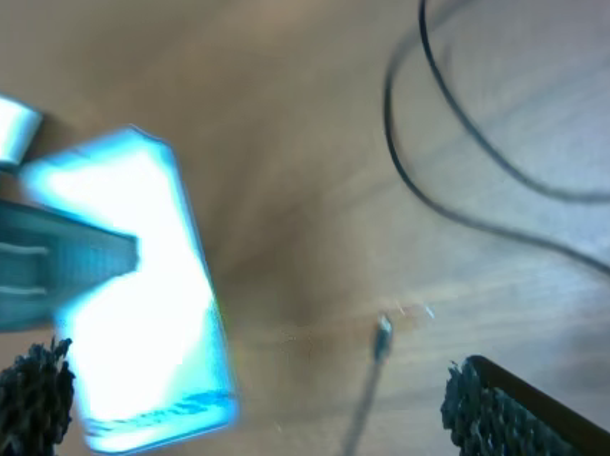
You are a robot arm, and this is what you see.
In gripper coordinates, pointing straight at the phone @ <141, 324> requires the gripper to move down.
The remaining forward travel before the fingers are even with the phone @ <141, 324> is 117 mm.
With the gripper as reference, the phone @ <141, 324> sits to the left.
